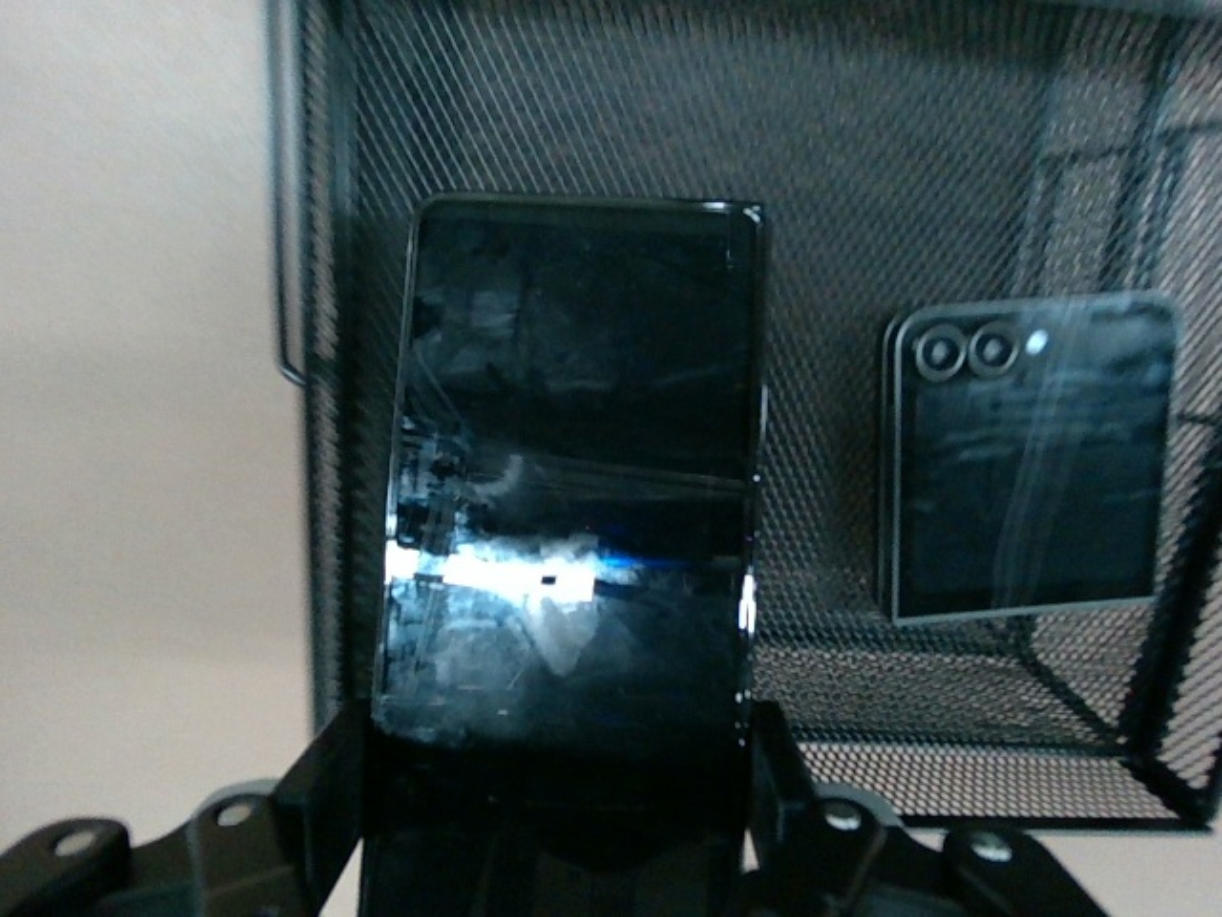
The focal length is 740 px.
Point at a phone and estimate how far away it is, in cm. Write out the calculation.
Position in the image: (1024, 405)
Edges: (1029, 300), (1029, 612)
Size in pixels = 612 - 300 = 312 px
Real size ≈ 8.1 cm
Distance = focal length · real size / size in pixels = 740 · 8.1 / 312 = 19.2 cm
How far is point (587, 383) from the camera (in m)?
0.141
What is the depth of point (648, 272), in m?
0.141
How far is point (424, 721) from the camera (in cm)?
13.8
